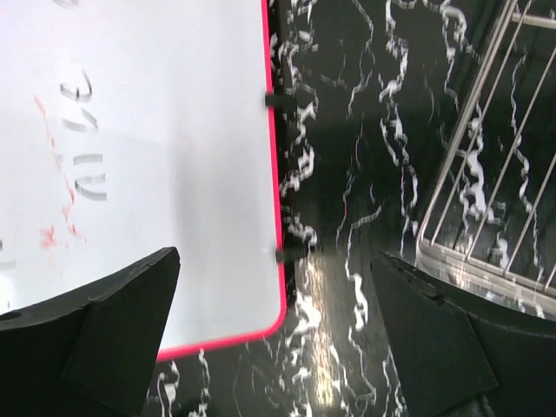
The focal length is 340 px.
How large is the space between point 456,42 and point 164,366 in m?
0.445

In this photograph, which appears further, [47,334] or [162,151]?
[162,151]

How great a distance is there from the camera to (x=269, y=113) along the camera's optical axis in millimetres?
319

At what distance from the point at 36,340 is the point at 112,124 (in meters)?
0.245

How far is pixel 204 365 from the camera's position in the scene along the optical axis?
0.371 m

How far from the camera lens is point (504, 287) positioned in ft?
0.955

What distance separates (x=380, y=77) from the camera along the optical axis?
0.316 meters

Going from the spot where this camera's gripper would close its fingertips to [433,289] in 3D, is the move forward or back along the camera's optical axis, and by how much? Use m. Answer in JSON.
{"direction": "back", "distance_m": 0.052}

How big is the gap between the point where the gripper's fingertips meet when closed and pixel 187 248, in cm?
16.0

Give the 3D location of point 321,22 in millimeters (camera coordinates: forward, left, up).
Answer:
(330, -41, 186)

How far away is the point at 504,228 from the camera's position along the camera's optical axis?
290 mm

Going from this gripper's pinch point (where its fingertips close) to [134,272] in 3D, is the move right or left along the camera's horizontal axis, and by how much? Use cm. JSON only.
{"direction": "left", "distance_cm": 4.4}

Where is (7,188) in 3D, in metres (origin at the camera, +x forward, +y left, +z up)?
(0.241, 0.196, 0.016)

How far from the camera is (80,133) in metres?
0.260

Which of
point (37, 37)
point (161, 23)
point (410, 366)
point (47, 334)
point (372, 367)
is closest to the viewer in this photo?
point (47, 334)

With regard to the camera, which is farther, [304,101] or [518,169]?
[304,101]

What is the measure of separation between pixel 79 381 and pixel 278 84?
0.319 meters

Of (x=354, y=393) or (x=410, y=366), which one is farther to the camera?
(x=354, y=393)

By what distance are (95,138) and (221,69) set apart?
0.124 meters

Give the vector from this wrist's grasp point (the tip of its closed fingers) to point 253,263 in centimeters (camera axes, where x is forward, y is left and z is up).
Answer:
(15.9, 2.2, -2.8)

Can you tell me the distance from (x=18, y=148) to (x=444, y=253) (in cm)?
35.4

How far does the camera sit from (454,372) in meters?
0.081

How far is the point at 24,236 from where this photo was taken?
0.245 metres

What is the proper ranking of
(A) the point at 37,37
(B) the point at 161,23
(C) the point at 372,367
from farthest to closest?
(C) the point at 372,367, (B) the point at 161,23, (A) the point at 37,37

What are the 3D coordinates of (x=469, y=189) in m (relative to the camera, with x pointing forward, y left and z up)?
(0.297, -0.168, 0.019)

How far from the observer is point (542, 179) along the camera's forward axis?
282 millimetres
